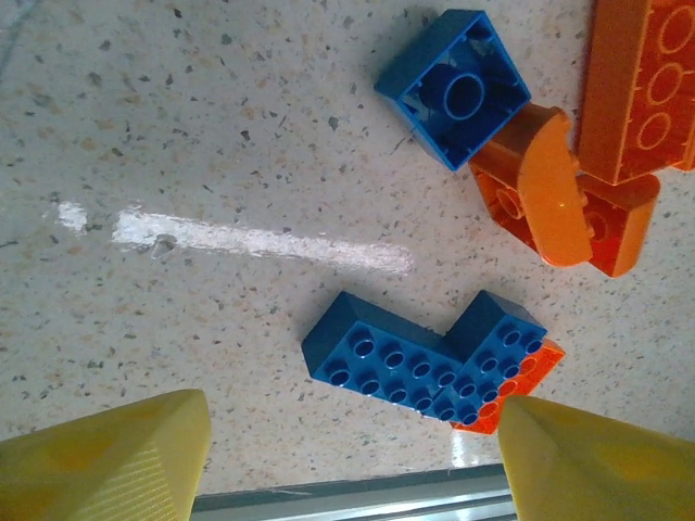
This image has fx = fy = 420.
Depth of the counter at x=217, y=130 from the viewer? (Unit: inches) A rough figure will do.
5 in
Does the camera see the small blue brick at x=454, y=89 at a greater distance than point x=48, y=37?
Yep
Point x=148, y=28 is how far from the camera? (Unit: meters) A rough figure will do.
0.11 m
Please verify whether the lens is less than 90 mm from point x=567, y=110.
Nope
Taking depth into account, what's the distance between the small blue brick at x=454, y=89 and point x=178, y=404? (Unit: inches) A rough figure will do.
4 in
